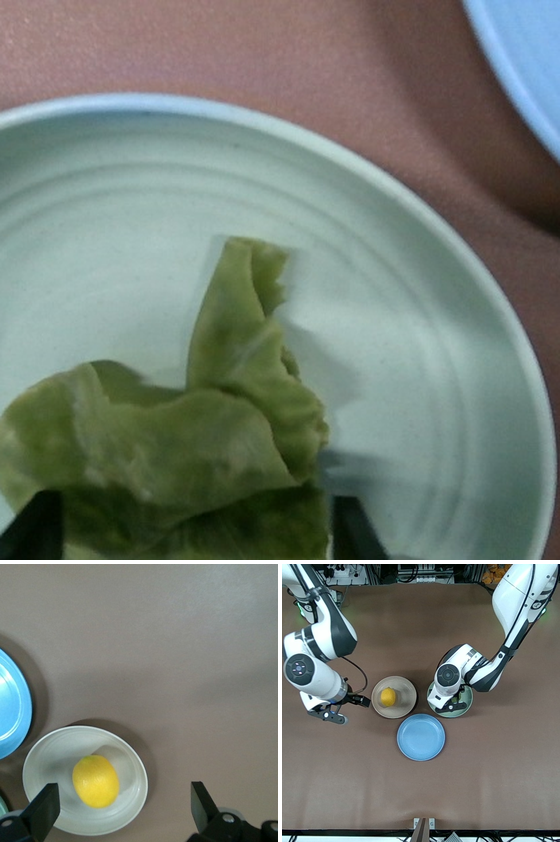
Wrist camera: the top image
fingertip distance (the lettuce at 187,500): 39 mm
